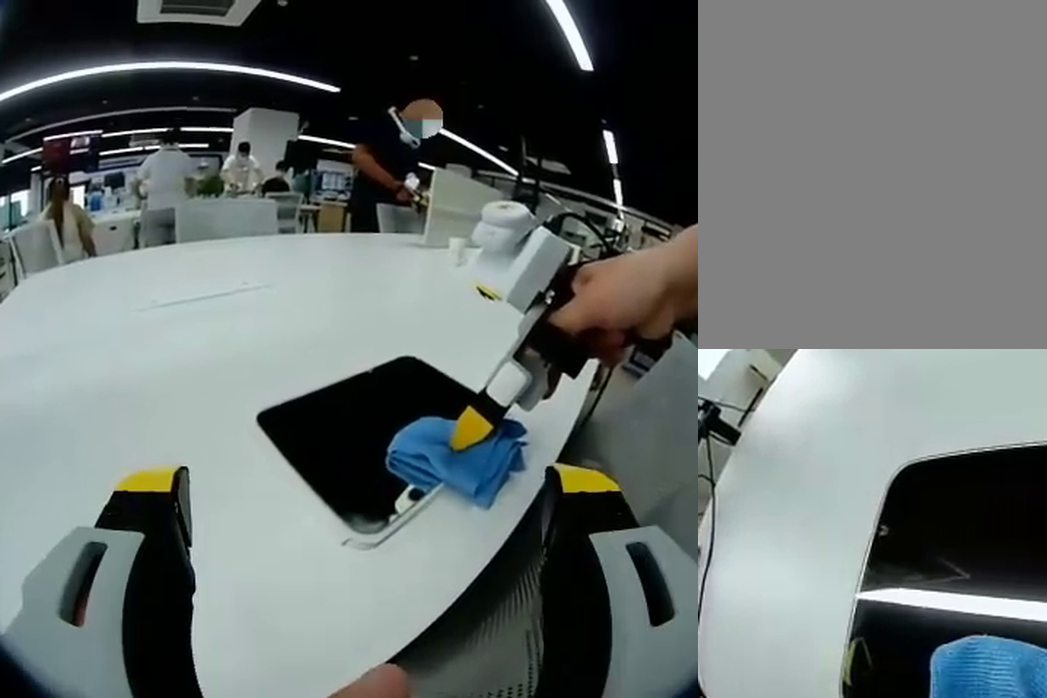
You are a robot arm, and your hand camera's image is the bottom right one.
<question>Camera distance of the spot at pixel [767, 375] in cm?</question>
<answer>403.9</answer>
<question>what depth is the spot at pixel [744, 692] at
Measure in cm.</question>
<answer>26.0</answer>
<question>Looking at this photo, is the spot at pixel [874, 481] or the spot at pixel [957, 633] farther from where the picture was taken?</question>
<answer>spot at pixel [874, 481]</answer>
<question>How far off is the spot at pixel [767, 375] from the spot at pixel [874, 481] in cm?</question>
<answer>448.3</answer>
